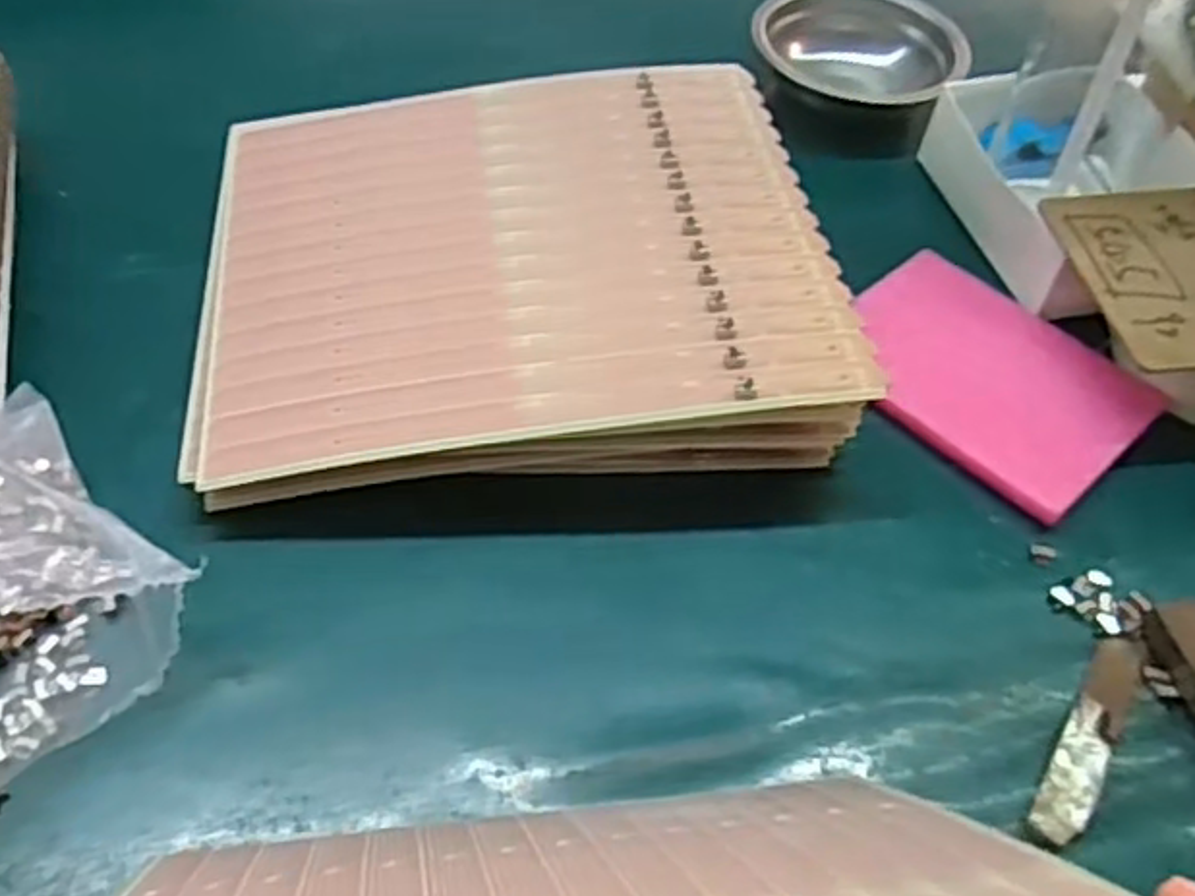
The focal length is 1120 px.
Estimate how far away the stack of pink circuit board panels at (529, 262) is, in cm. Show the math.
Edges: (181, 435), (886, 383)
Physical size ~ 34.3 cm
Size in the image = sqrt((886 - 181)**2 + (435 - 383)**2) = 707 px
Depth = focal length * physical size / size in the image = 1120 * 34.3 / 707 = 54.3 cm
